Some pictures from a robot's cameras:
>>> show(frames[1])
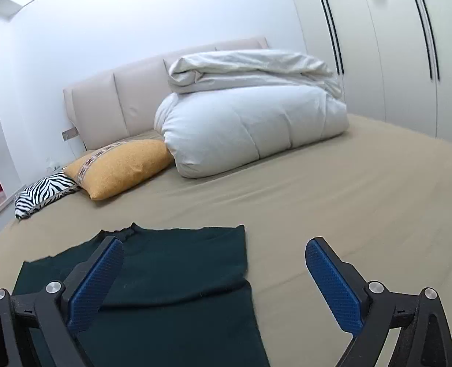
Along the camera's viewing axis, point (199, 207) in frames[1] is 20.4 inches out.
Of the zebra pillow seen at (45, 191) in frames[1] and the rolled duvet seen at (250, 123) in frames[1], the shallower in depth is the rolled duvet.
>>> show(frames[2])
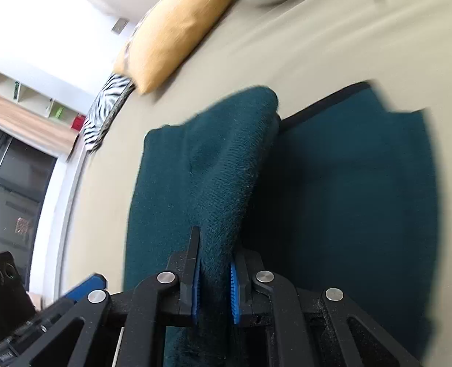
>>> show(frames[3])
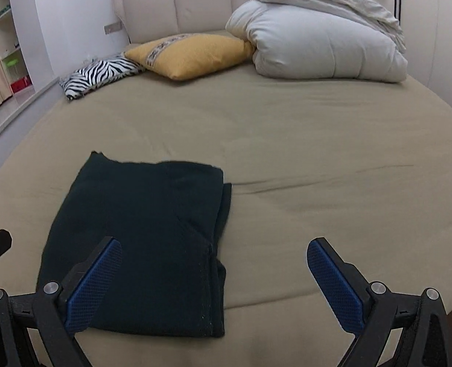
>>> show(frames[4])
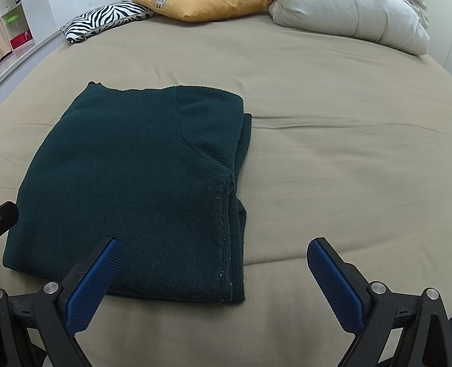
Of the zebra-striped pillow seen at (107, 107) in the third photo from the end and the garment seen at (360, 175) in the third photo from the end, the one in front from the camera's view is the garment.
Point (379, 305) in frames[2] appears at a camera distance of 3.6 inches.
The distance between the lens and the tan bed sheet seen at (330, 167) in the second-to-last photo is 13.7 inches.
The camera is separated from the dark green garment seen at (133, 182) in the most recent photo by 7.2 inches.
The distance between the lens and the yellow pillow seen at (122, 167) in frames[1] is 26.8 inches.
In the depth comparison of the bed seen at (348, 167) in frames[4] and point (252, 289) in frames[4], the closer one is point (252, 289) in frames[4].
